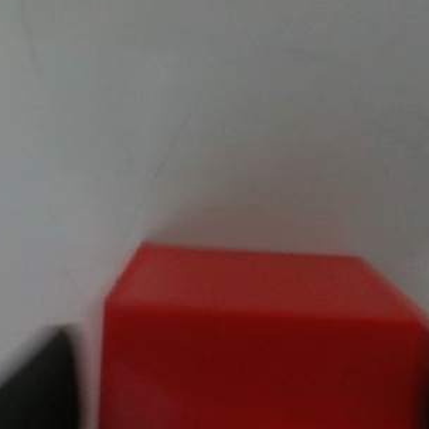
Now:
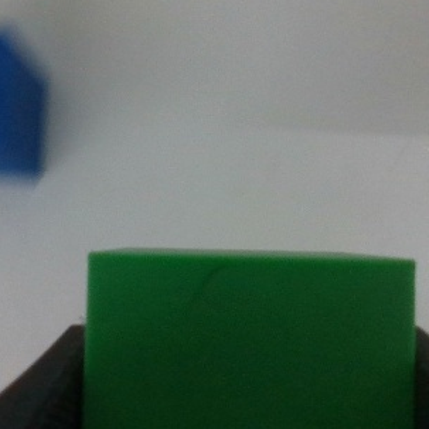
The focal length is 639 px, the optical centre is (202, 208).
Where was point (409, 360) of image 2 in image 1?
on the gripper
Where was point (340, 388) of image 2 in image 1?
moved
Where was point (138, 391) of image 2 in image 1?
moved
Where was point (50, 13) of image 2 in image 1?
out of view
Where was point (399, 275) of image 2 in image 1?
on the gripper
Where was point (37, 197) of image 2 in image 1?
out of view
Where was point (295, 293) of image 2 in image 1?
moved
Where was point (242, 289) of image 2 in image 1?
moved
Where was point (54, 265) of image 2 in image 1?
out of view
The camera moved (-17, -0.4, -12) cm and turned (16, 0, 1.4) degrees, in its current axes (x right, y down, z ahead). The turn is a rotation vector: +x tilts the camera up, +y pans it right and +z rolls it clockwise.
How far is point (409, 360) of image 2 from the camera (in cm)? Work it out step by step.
In image 1: it moves with the camera, so can't triangulate
Depth ≈ 10.2 cm
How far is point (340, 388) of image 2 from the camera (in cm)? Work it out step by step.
In image 1: it moved, so can't triangulate
Depth ≈ 9.9 cm
